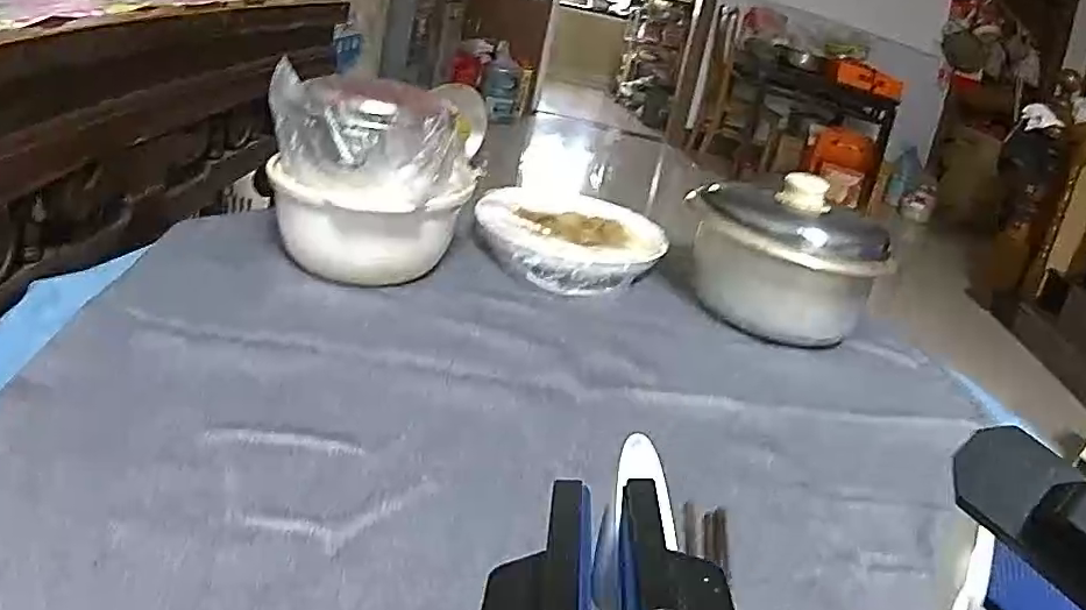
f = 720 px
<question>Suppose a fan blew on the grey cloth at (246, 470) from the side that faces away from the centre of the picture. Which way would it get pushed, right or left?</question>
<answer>right</answer>
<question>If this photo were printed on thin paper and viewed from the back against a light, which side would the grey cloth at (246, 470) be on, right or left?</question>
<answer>right</answer>
